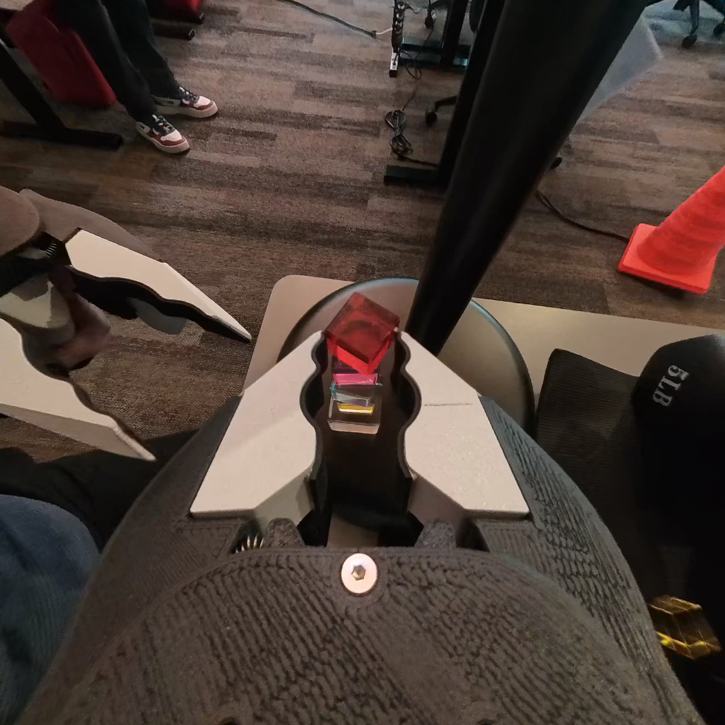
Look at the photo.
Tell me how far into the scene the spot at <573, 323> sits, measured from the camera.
0.338 m.
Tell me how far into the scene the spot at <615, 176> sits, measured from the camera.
1.513 m.
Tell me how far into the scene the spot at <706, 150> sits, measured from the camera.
1.632 m.
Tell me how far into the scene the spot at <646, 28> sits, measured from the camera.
0.851 m.
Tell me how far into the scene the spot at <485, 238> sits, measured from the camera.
0.110 m.
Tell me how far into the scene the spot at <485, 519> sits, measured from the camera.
0.062 m.
